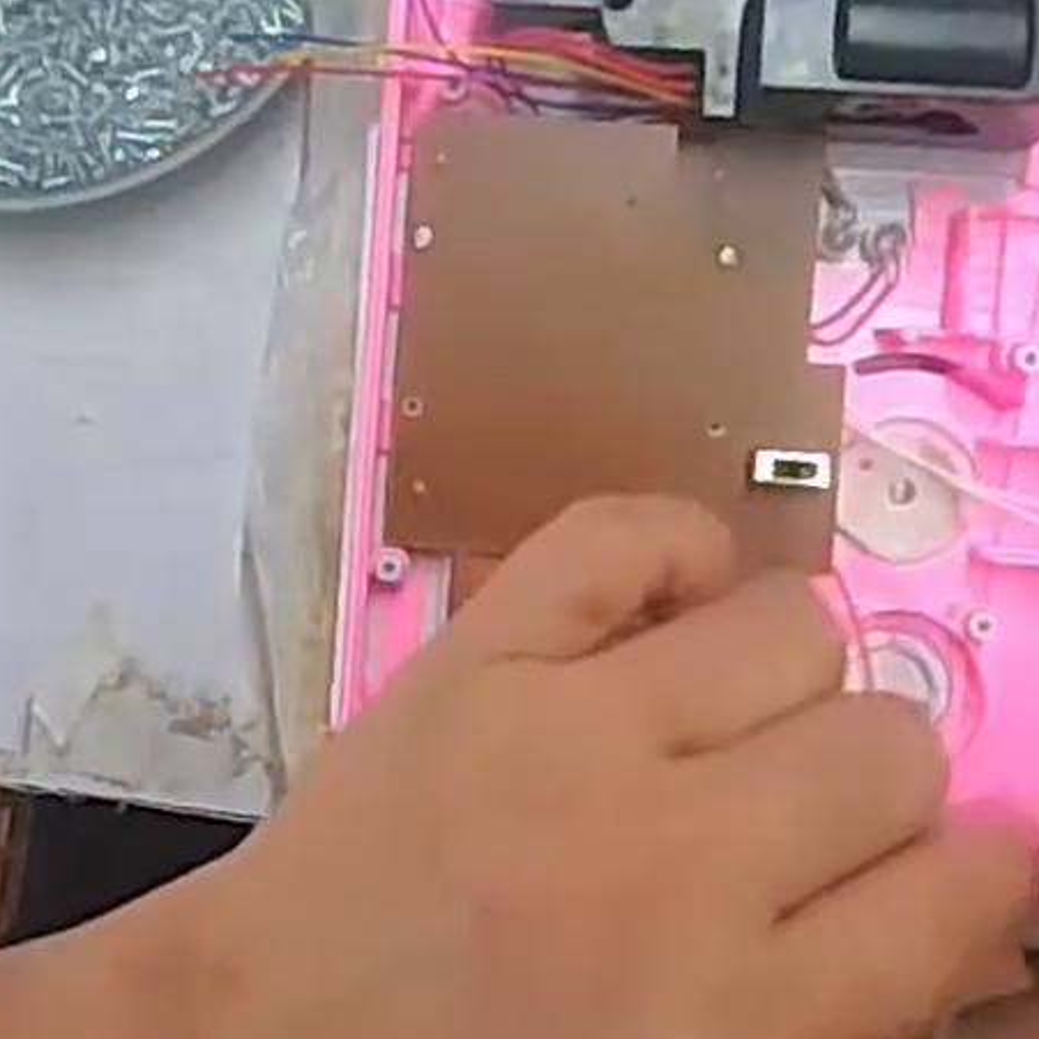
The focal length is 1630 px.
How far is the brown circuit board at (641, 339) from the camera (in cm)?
27.1
